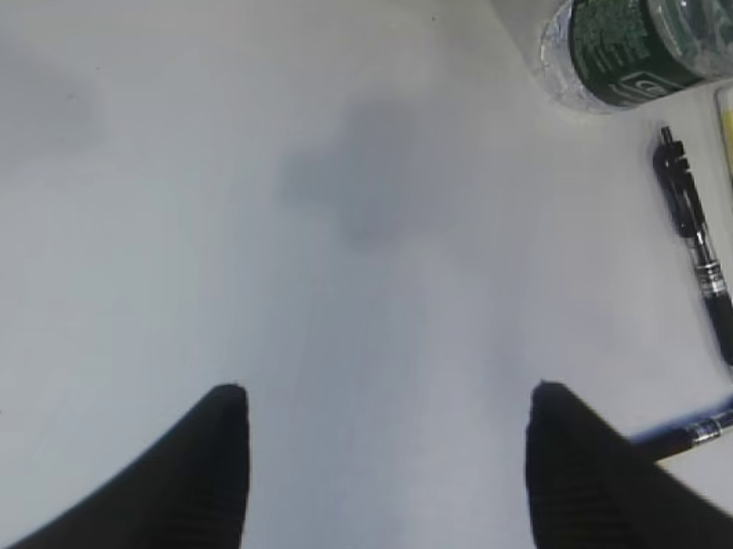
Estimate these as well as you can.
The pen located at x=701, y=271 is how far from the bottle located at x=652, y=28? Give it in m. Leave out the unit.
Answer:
0.152
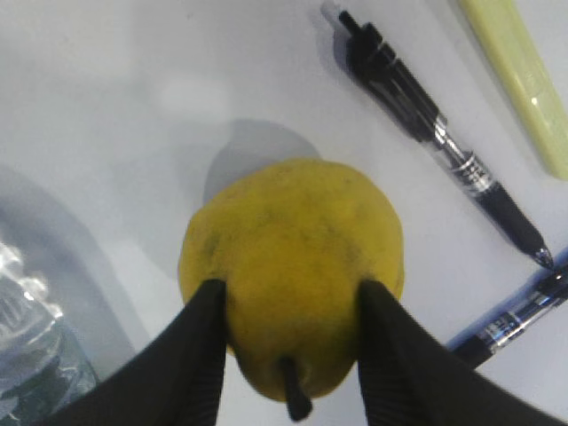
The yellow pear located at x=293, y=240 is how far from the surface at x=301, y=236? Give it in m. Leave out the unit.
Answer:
0.003
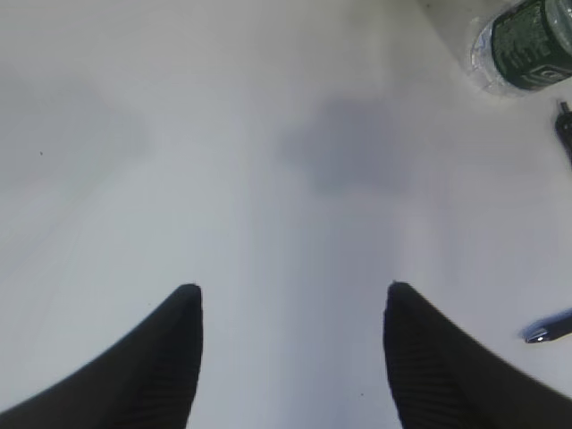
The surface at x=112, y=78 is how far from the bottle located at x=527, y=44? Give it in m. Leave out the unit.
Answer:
0.256
